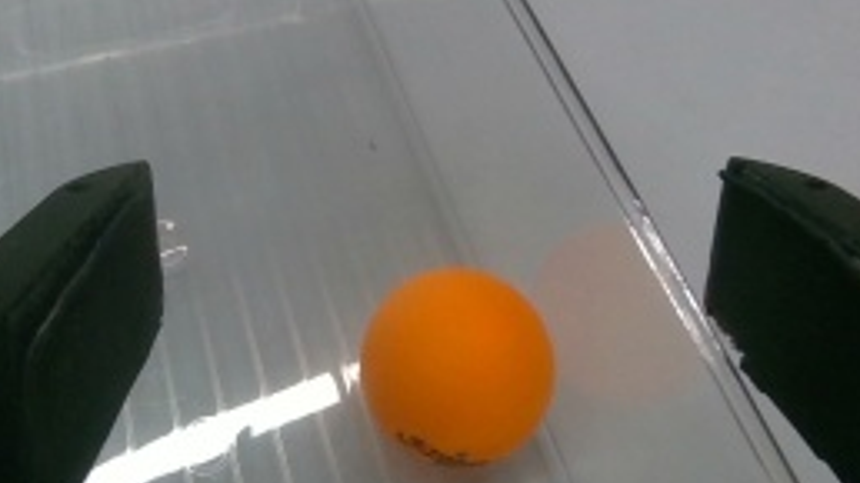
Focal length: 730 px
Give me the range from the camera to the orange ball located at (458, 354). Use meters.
0.14 m.

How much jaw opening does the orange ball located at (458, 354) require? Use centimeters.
4 cm.

